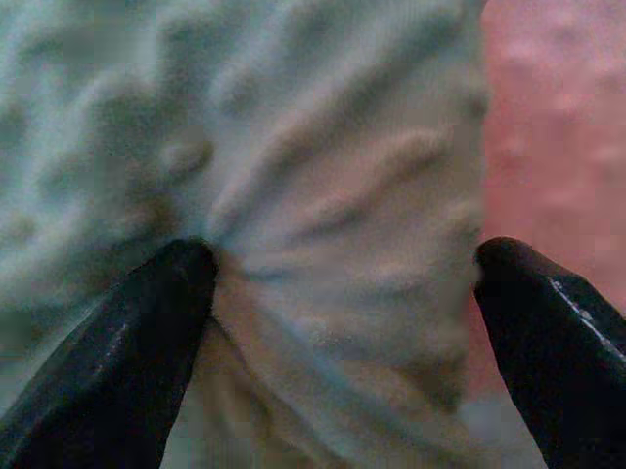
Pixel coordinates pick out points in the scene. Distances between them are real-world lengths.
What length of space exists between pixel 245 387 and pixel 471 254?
57mm

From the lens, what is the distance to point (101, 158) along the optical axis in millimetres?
77

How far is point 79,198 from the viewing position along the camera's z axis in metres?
0.079

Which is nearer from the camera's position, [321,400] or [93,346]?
[93,346]

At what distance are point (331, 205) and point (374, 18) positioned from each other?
0.114 feet

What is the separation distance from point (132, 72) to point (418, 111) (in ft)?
0.180

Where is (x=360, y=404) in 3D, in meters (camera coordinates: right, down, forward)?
(0.010, 0.035, 0.080)

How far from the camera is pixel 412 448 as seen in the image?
8.0 centimetres

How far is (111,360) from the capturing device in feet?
0.195

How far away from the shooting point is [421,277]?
0.241ft

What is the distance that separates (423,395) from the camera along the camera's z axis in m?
0.080

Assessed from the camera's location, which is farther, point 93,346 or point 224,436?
point 224,436

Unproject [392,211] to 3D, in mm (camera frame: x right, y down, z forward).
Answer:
(15, -4, 75)

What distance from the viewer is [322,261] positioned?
0.079 m

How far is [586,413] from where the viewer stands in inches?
2.45

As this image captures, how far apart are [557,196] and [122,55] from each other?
115mm

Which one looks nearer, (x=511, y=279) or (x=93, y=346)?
(x=93, y=346)

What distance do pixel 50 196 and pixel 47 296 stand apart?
0.021 m

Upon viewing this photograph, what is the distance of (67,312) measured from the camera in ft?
0.275

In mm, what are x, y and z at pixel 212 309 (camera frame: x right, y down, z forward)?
(-23, 18, 91)
